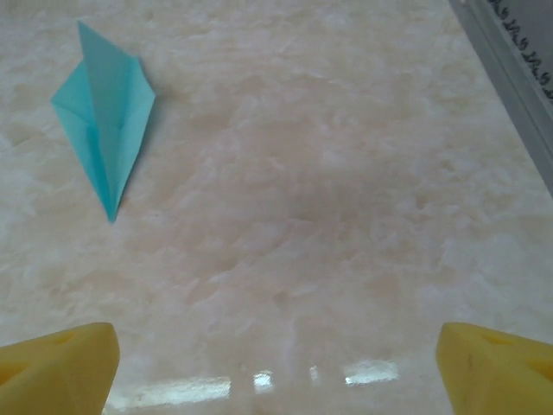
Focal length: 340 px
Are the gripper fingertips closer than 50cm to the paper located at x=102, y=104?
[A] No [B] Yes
[B]
